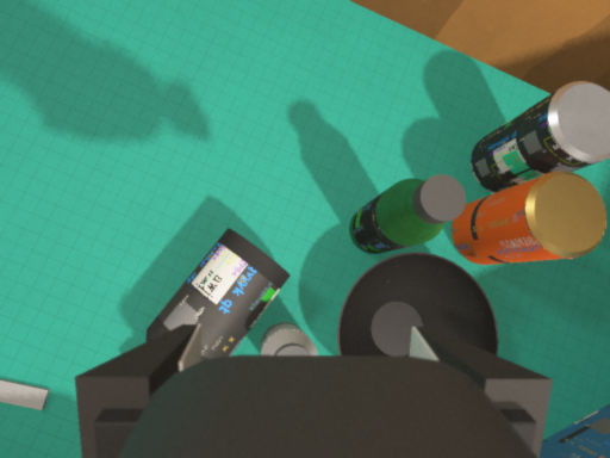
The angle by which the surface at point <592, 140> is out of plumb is 90 degrees.
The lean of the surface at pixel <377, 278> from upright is 37 degrees.
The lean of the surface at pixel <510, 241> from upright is 0 degrees.
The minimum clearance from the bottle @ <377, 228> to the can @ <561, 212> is 5.6 centimetres.
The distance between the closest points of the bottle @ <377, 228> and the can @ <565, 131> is 9.8 centimetres.
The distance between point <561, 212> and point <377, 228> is 13.4 centimetres.
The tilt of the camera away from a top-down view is 10 degrees.
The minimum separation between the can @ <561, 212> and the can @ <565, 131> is 1.2 centimetres.
